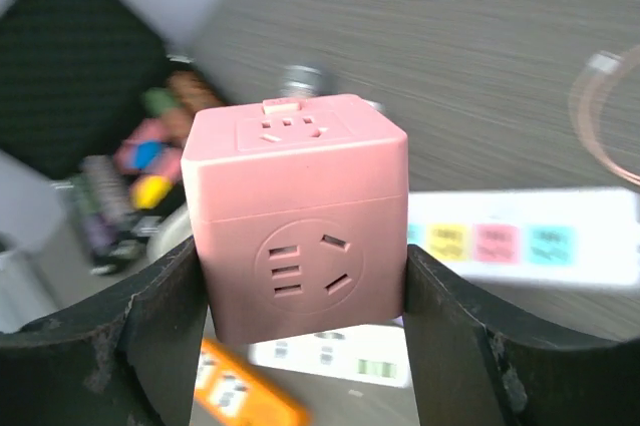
Q1. Does the width of the pink cube socket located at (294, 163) exceed 3.9 inches?
[a] No
[b] Yes
A1. [a] No

Q2. Which way across the photo must the pink cube socket be dragged so that it reaches the white power strip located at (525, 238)? Choose right or left.
[a] right
[b] left
A2. [a] right

Q3. The white power strip is fixed in place. Closer to the camera or farther from it: which way does the pink cube socket have to go to reach it?
[a] farther
[b] closer
A3. [a] farther

Q4. Which way does the pink cube socket have to go in the picture to reach the white power strip? Up or down?
[a] up
[b] down
A4. [b] down

